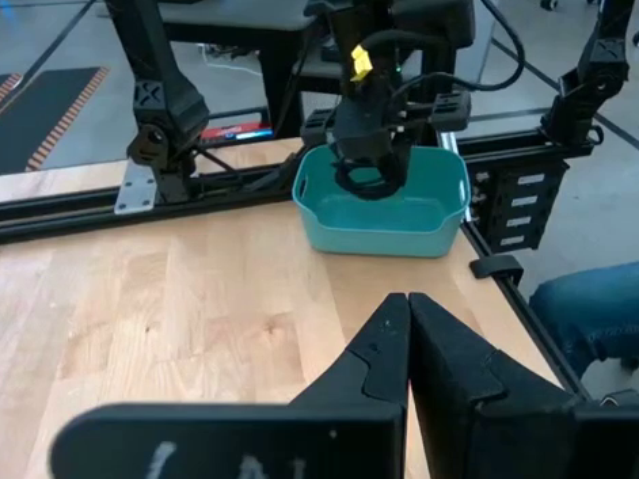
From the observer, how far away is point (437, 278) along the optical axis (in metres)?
0.50

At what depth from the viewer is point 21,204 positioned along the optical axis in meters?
0.64

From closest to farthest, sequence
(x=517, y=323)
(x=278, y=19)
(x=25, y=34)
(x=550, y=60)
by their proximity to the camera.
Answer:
(x=517, y=323), (x=278, y=19), (x=550, y=60), (x=25, y=34)

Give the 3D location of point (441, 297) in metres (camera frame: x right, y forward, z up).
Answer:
(0.137, 0.479, -0.065)

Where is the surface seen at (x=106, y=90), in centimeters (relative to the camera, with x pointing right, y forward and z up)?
(-142.2, 311.8, 100.4)

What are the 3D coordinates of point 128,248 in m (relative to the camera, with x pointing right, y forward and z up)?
(-0.239, 0.582, -0.012)

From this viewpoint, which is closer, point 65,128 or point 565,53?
point 65,128

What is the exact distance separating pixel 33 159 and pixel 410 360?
9.357 ft

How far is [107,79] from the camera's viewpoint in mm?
3267

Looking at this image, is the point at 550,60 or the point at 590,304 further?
the point at 550,60

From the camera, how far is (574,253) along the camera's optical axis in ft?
5.36

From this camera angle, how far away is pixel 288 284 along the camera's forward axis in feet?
1.68

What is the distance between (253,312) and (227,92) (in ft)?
8.76

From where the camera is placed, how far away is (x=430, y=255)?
0.52 metres

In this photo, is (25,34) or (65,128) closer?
(65,128)

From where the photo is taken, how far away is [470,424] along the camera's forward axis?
5.8cm

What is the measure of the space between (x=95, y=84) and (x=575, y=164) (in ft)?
10.25

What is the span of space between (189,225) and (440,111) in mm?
360

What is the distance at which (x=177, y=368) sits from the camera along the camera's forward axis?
0.44m

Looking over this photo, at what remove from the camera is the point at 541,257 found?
1.64m

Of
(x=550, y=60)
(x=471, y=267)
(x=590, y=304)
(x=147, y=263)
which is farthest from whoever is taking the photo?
(x=550, y=60)

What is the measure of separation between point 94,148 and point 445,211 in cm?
242.6

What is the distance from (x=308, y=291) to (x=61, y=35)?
449.5 centimetres
